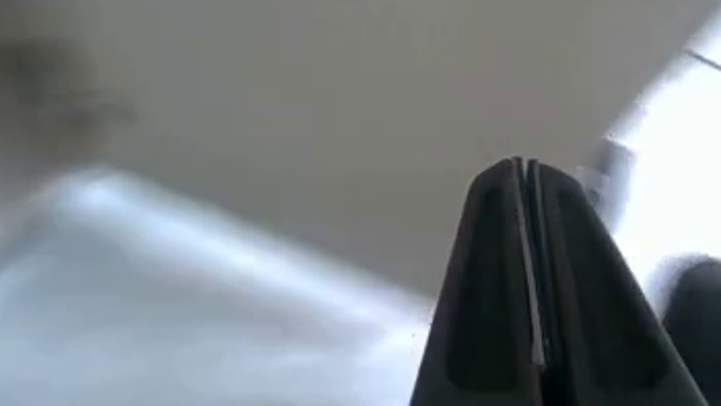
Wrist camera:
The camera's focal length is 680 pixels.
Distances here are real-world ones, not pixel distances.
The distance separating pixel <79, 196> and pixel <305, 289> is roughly 27.9 centimetres.
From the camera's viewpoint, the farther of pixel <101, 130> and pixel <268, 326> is pixel <268, 326>.
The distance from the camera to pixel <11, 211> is 72.3 centimetres.
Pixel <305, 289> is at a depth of 85.1 centimetres.
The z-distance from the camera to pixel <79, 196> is 83.7 centimetres.
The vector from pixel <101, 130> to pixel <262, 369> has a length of 31.4 centimetres.
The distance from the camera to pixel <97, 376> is 74.5 centimetres.
